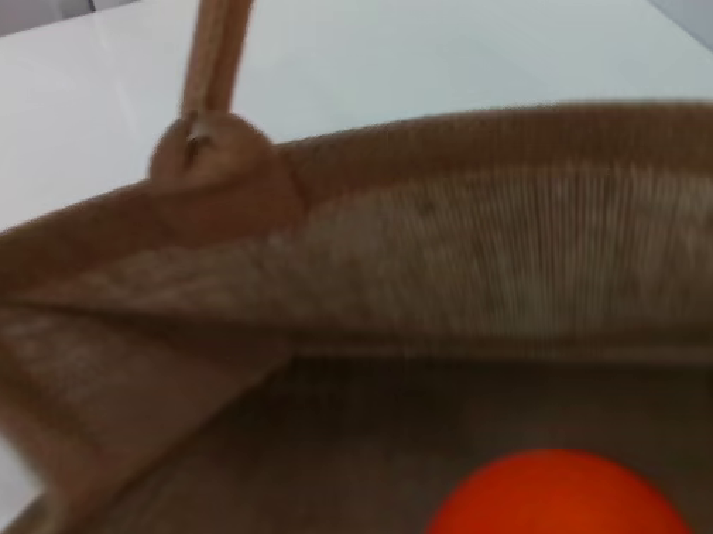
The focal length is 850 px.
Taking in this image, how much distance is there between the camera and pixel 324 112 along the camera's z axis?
0.599m

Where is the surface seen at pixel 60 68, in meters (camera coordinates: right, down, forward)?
(-0.228, -0.154, 0.671)

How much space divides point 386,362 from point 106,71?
0.374m

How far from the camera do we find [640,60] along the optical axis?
23.86 inches

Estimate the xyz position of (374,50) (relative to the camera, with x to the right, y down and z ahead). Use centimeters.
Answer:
(1.4, -16.6, 65.0)

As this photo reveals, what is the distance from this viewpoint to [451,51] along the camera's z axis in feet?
2.093

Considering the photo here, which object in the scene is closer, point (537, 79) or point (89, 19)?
point (537, 79)

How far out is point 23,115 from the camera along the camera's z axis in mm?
630

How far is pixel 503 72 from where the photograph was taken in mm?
612

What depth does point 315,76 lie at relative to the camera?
2.069ft

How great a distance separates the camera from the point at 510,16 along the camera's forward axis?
664 mm

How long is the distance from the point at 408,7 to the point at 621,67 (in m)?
0.183

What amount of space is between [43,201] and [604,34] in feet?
1.362

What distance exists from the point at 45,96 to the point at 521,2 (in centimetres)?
37.3

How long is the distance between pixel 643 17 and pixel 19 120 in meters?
0.468

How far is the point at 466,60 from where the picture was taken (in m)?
0.628

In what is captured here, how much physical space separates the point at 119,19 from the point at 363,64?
0.732 feet

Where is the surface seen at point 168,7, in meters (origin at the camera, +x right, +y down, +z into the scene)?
(-0.157, -0.217, 0.721)

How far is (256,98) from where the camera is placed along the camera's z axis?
61.8 cm
